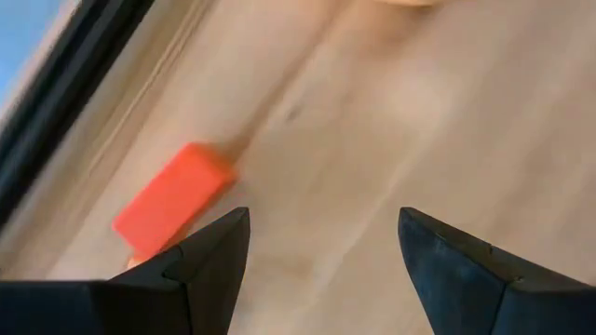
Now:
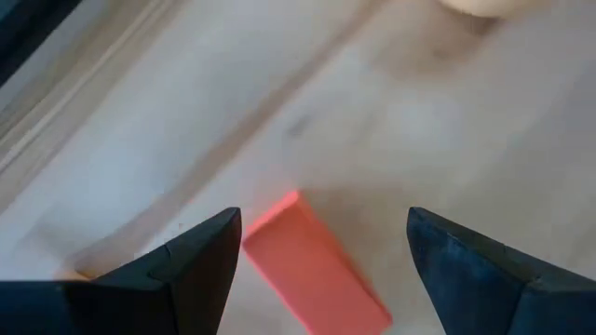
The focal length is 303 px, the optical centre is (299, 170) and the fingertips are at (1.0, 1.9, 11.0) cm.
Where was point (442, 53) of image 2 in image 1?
[391, 41]
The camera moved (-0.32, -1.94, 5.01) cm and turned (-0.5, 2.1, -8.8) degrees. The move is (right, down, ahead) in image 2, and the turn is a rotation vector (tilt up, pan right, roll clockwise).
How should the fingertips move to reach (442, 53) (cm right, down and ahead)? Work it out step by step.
In image 1: (391, 41)
Lens distortion: small
Corrected for the turn = (391, 41) rotated by (0.5, -2.1, 8.8) degrees = (398, 54)
Shift in x = 398 - 442 = -44 px
Pixels from centre = 398 - 299 = 99 px
Depth = (focal length * move right - pixels from centre * move ahead) / shift = (303 * (-0.32) - 99 * 5.01) / (-44) = (-96.96 - 495.99) / (-44) = -592.95 / (-44) = 13.5 cm
Right of the camera = (x - centre x) * depth / focal length = (442 - 299) * 13.5 / 303 = 6.4 cm
Down from the camera = (y - centre y) * depth / focal length = (53 - 170) * 13.5 / 303 = -5.2 cm
From the fingertips = (right, down, depth) - fingertips = (6.4, -5.2, 13.5) - (1.0, 1.9, 11.0) = (5.4, -7.1, 2.5) cm
Is that point where the fingertips would close? no
